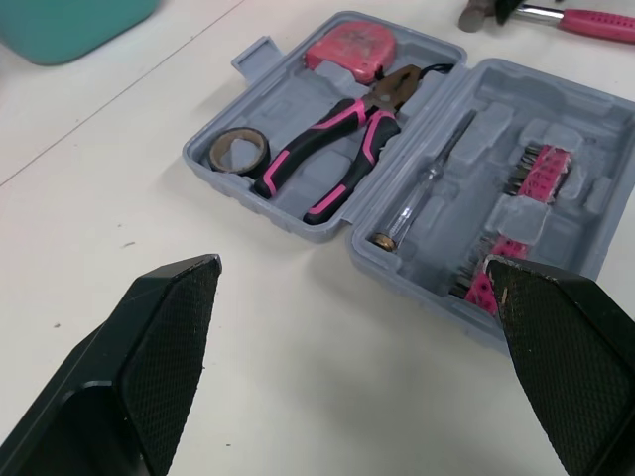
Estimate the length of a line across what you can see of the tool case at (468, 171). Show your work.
Physical span ≈ 26.4 cm
Edges: (250, 47), (607, 250)
Span in the image = √((607 − 250)² + (250 − 47)²) = 411 px
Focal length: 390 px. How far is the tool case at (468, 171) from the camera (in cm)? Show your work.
Distance = focal length × physical span ÷ span in the image = 390 × 26.4 ÷ 411 = 25.1 cm
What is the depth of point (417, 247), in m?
0.219
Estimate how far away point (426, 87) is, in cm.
28.0
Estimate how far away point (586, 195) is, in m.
0.228
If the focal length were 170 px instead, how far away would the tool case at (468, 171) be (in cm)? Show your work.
Distance = focal length × physical span ÷ span in the image = 170 × 26.4 ÷ 411 = 10.9 cm
